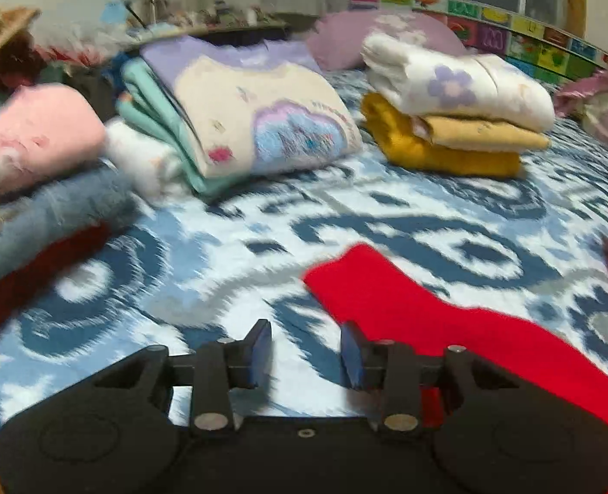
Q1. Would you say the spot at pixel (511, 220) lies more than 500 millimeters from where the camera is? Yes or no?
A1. no

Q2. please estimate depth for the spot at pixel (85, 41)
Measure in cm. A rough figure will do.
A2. 76 centimeters, roughly.

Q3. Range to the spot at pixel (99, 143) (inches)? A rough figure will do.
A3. Close to 8 inches.

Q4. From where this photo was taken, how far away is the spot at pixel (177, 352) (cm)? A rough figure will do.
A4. I'd estimate 16 centimeters.

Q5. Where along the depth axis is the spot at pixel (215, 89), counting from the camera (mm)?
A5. Depth: 268 millimeters.

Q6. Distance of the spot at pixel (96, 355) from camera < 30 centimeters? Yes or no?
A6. yes

